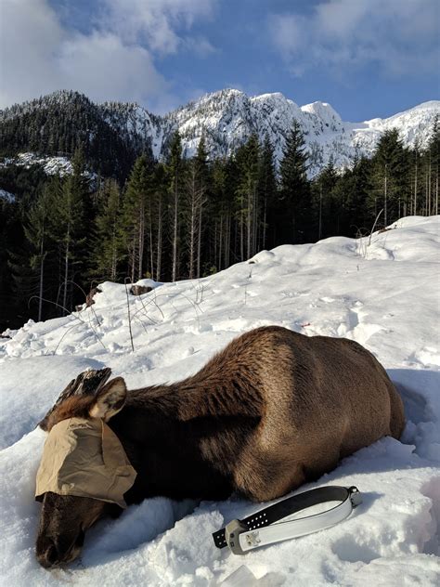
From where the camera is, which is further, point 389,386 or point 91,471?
point 389,386

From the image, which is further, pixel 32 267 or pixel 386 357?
pixel 32 267

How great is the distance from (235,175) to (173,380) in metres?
41.1

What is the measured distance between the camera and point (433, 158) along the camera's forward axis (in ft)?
159

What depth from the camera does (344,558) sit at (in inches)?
66.2

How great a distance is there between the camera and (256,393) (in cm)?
252

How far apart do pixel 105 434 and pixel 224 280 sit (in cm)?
907

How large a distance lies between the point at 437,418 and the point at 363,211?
51.8 meters

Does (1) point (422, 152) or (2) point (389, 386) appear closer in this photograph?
(2) point (389, 386)

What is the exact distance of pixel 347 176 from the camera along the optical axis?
189 feet

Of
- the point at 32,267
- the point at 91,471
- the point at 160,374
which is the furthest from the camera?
the point at 32,267

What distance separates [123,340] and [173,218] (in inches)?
1332

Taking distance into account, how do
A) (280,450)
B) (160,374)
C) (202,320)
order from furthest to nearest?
(202,320)
(160,374)
(280,450)

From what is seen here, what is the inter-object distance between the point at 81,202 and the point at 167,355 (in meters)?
38.9

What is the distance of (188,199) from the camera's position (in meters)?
36.4

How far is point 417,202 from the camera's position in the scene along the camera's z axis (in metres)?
51.2

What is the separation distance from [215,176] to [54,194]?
67.1 ft

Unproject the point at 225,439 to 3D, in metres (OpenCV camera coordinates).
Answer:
(0.03, 0.96, 2.40)

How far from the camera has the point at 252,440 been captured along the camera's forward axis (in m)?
2.38

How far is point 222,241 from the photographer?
43656mm

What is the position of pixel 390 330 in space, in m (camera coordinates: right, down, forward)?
(2.29, 0.49, 4.94)

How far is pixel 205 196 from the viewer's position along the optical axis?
3803 centimetres

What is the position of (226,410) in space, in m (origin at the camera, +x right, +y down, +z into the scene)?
(0.05, 0.79, 2.48)
